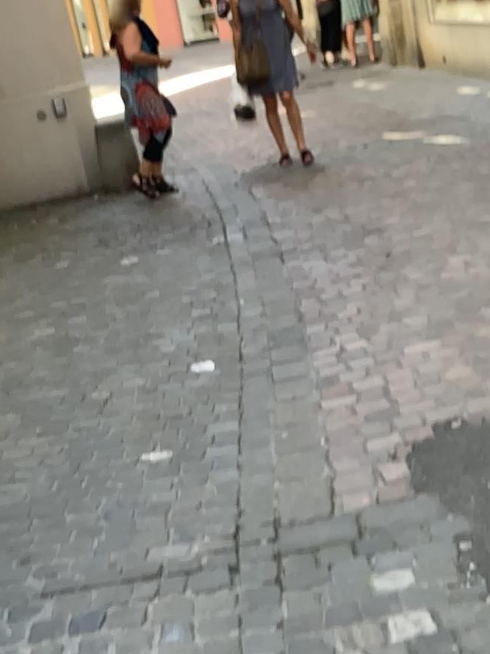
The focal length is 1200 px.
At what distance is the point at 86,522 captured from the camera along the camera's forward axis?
131 inches

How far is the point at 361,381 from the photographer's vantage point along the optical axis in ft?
13.3

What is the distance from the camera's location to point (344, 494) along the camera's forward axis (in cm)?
324

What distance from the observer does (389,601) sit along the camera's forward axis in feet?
8.68

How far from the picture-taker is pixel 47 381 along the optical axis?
15.3ft

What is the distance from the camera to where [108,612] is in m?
2.81

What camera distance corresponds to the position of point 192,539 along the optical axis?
123 inches
